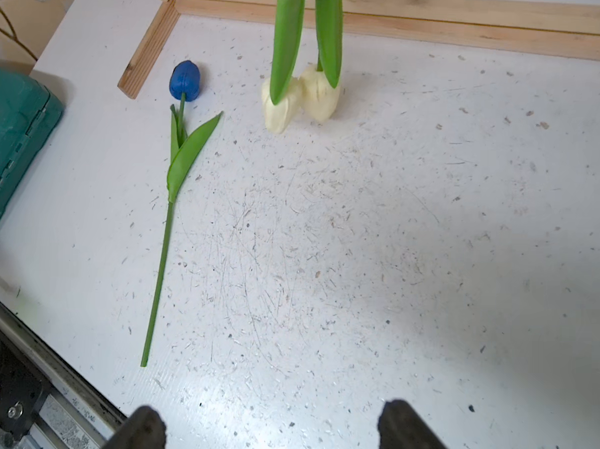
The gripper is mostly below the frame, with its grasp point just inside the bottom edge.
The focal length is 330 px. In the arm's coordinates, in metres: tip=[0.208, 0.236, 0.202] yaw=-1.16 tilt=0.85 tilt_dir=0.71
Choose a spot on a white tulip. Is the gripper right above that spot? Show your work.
White tulip: at (321, 97)
Going straight down, the gripper lands at: (343, 385)
Offset right in the picture ~ 0.001 m
Offset up in the picture ~ 0.227 m
Picture right, in the arm's axes = (cos(yaw), sin(yaw)) = (cos(-1.16), sin(-1.16)) = (0.399, -0.917)
Picture up, in the arm's axes = (-sin(yaw), cos(yaw)) = (0.917, 0.399)
Move = offset right * picture right + offset up * picture up = 0.001 * (0.399, -0.917) + 0.227 * (0.917, 0.399) = (0.209, 0.090) m
Goal = tip + move = (0.208, 0.236) + (0.209, 0.090) = (0.417, 0.326) m
Length of the move = sqrt(0.209**2 + 0.090**2) = 0.228 m
Lined up (within 0.02 m)? 0.228 >= 0.02, so no
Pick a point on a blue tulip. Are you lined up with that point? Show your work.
Blue tulip: at (185, 78)
Going straight down, the gripper lands at: (343, 385)
Offset right in the picture ~ -0.158 m
Offset up in the picture ~ 0.306 m
Picture right, in the arm's axes = (cos(yaw), sin(yaw)) = (cos(-1.16), sin(-1.16)) = (0.399, -0.917)
Picture up, in the arm's axes = (-sin(yaw), cos(yaw)) = (0.917, 0.399)
Move = offset right * picture right + offset up * picture up = -0.158 * (0.399, -0.917) + 0.306 * (0.917, 0.399) = (0.218, 0.267) m
Goal = tip + move = (0.208, 0.236) + (0.218, 0.267) = (0.426, 0.503) m
Length of the move = sqrt(0.218**2 + 0.267**2) = 0.345 m
Lined up (within 0.02 m)? 0.345 >= 0.02, so no
